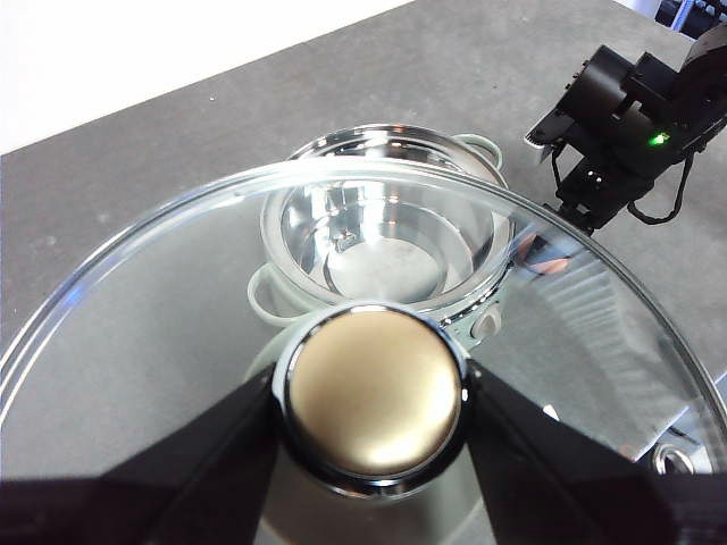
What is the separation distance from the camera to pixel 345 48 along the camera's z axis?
870mm

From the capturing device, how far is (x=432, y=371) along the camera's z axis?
11.0 cm

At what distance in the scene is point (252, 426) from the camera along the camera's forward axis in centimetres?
10.8

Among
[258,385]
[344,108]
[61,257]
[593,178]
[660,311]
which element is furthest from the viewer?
[344,108]

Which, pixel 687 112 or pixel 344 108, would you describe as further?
pixel 344 108

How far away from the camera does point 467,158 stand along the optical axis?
1.688 feet

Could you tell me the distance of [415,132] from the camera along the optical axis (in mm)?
541

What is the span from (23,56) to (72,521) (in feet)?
2.57

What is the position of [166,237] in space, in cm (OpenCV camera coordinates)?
(-7.7, -1.3, 19.5)

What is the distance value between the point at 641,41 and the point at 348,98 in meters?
0.51

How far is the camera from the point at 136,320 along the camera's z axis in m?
0.56

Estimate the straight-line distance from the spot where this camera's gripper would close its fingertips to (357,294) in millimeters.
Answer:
268

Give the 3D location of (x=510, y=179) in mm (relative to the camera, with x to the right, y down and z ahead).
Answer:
(186, -125, 692)

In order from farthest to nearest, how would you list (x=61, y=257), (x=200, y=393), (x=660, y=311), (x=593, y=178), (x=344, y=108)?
1. (x=344, y=108)
2. (x=61, y=257)
3. (x=200, y=393)
4. (x=593, y=178)
5. (x=660, y=311)

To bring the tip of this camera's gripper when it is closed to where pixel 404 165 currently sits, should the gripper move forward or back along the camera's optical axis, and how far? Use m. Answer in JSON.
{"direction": "forward", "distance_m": 0.079}

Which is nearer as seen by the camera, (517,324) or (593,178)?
(593,178)

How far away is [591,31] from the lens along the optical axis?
894 mm

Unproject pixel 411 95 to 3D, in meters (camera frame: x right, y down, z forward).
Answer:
(0.061, -0.273, 0.794)

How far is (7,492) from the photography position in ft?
0.18

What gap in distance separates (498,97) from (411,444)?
775mm

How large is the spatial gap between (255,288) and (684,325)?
459 millimetres

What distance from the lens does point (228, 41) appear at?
31.72 inches

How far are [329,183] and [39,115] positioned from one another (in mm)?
683

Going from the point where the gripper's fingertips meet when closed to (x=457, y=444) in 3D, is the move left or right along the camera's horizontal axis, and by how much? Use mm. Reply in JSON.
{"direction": "right", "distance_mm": 18}

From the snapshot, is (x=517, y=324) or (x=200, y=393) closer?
(x=200, y=393)

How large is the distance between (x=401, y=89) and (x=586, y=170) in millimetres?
416

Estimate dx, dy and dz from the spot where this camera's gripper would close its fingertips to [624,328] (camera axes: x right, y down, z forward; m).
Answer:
(0.096, -0.006, 0.065)
